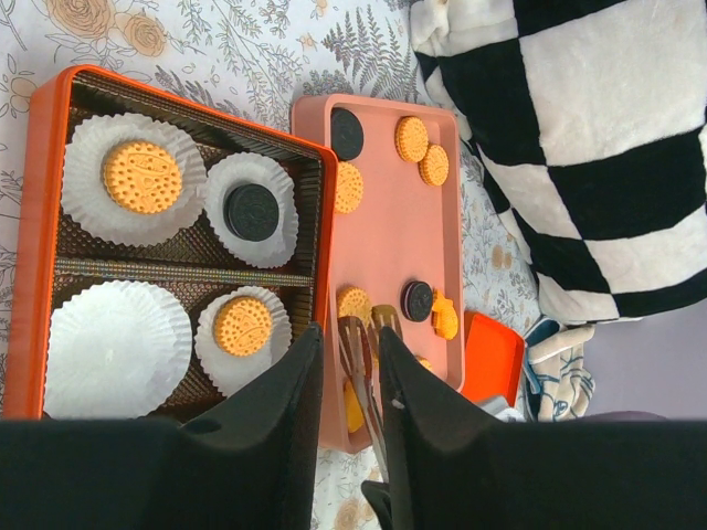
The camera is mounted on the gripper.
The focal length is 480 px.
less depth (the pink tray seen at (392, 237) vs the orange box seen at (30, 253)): the orange box
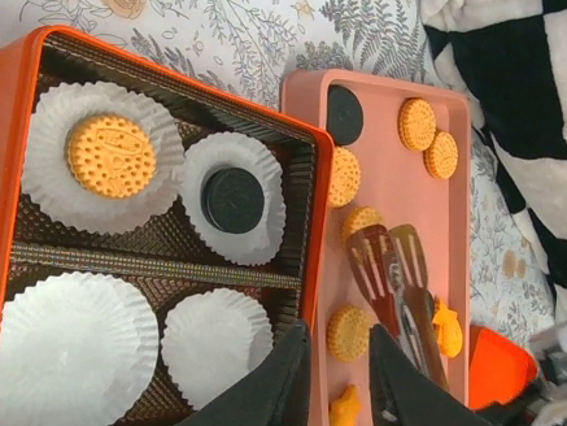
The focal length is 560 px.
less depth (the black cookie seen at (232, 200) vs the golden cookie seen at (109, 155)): the golden cookie
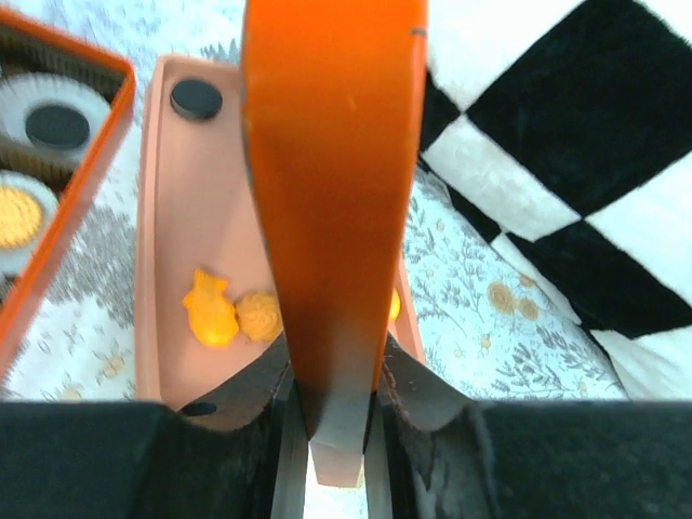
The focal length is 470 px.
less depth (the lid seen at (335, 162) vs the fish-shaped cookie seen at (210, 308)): the lid
